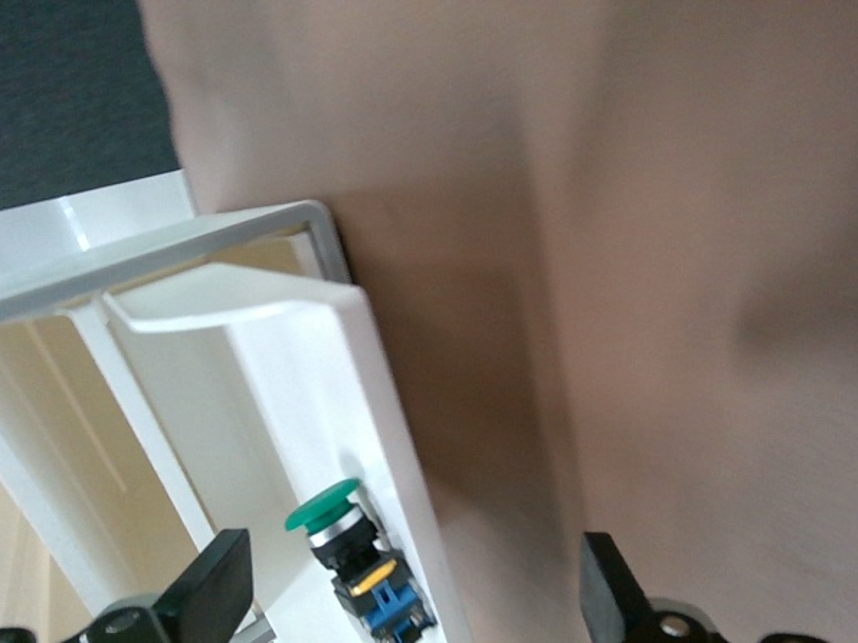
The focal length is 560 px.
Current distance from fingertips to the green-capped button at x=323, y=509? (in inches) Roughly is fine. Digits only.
4
